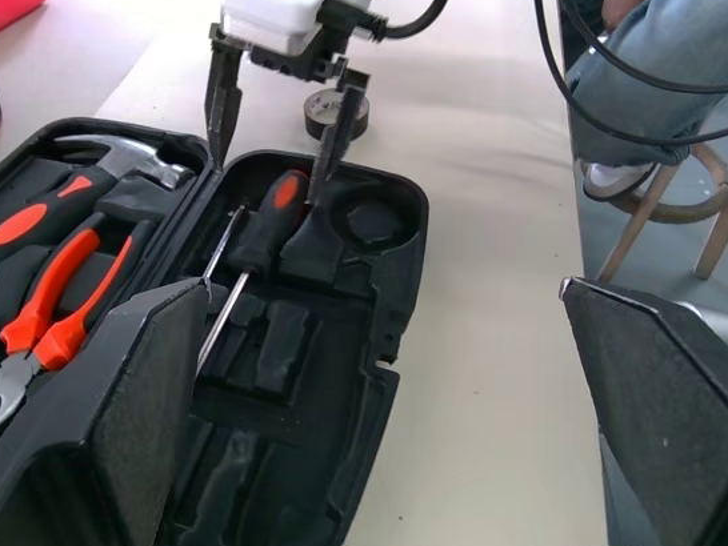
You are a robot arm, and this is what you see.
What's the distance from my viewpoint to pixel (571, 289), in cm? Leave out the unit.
10.1
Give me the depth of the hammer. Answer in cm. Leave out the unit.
33.9
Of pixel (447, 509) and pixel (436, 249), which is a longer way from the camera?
pixel (436, 249)
